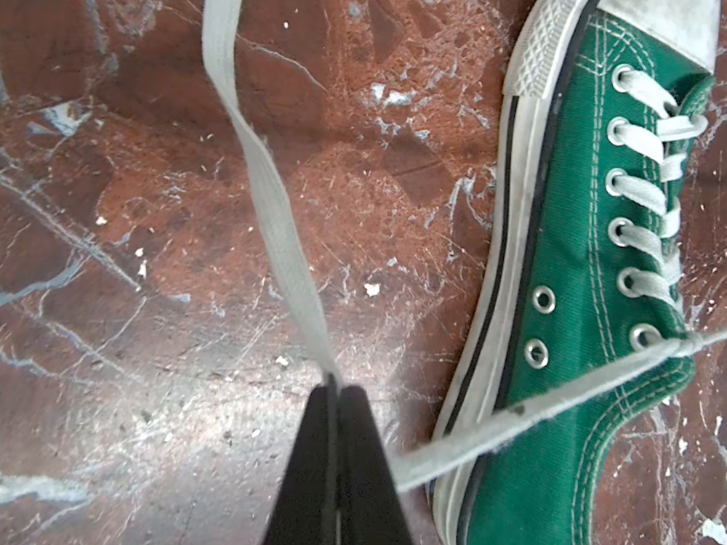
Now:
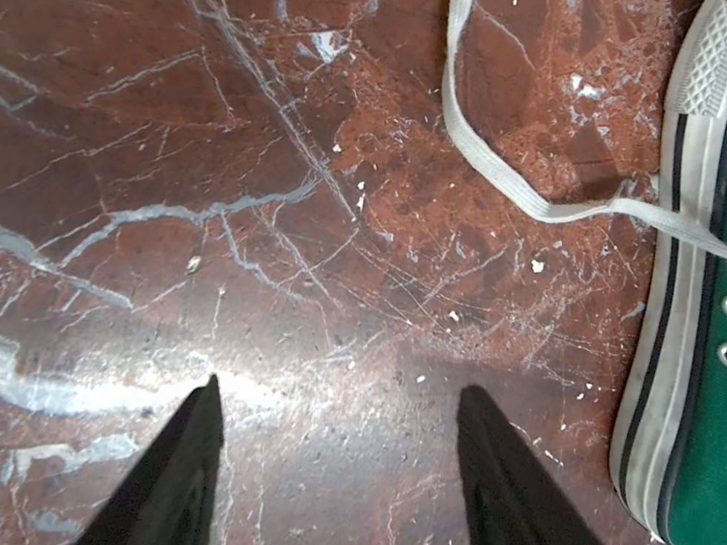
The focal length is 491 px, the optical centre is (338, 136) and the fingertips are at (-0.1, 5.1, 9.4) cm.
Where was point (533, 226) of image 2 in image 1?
[359, 249]
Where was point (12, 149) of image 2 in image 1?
out of view
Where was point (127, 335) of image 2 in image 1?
out of view
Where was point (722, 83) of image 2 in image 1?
[548, 63]
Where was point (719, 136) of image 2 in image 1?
[543, 117]
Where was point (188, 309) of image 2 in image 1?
out of view
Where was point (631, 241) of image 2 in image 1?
[481, 239]
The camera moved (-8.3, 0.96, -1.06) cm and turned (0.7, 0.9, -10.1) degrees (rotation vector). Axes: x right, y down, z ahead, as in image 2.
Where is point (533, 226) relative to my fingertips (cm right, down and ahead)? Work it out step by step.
Match in image 1: (359, 249)
Lens distortion: small
Corrected for the turn = (359, 249) rotated by (-0.7, -0.9, 10.1) degrees = (331, 257)
Shift in x = 331 − 533 = -202 px
Pixels from centre = 331 − 338 = -7 px
Depth = (focal length × move right − pixels from centre × move ahead) ÷ shift = (491 × (-8.3) − (-7) × (-1.06)) ÷ (-202) = (-4075.3 − 7.42) ÷ (-202) = -4082.72 ÷ (-202) = 20.2 cm
Right of the camera ≈ 8.1 cm
Down from the camera ≈ 3.5 cm
Offset = (right, down, depth) − fingertips = (8.1, 3.5, 20.2) − (-0.1, 5.1, 9.4) = (8.2, -1.6, 10.8) cm
Would the fingertips close on that exact spot? no
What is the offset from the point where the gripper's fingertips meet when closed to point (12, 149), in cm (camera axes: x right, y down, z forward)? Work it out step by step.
Match in image 1: out of view, so can't triangulate
Depth by eye ≈ 13.6 cm
Right of the camera = (x − centre x) × depth ÷ focal length = (12 − 338) × 13.6 ÷ 491 = -9.0 cm
Down from the camera = (y − centre y) × depth ÷ focal length = (149 − 136) × 13.6 ÷ 491 = 0.4 cm
Offset = (right, down, depth) − fingertips = (-9.0, 0.4, 13.6) − (-0.1, 5.1, 9.4) = (-8.9, -4.7, 4.2) cm
Would the fingertips close on that exact spot? no
